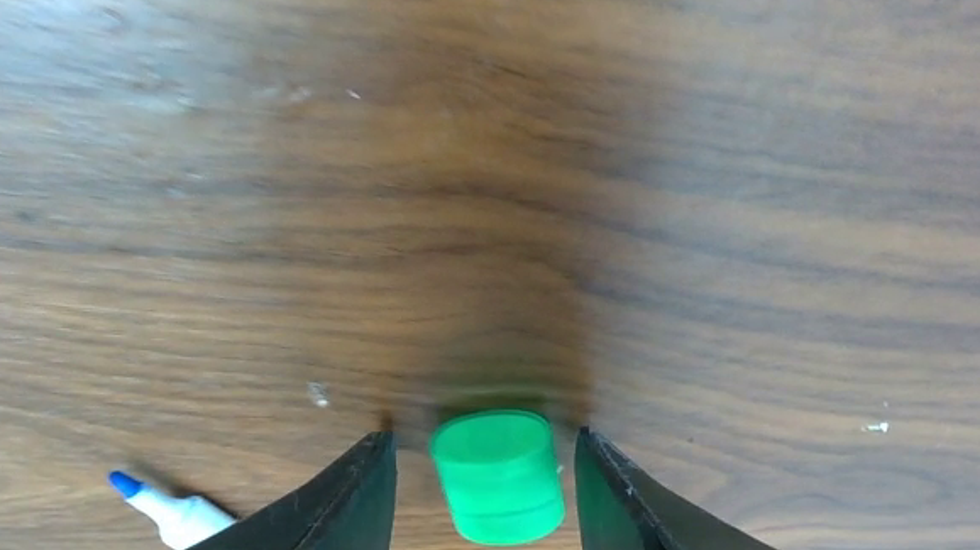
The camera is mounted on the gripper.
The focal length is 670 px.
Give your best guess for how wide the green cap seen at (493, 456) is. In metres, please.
0.024m.
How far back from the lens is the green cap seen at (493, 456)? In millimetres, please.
139mm.
